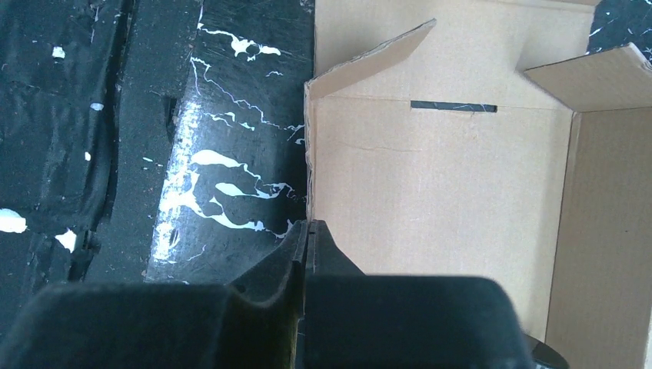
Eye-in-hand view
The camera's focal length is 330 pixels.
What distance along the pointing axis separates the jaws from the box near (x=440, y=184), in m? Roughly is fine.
Around 0.05 meters forward.

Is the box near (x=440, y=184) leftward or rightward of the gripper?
Should be right.

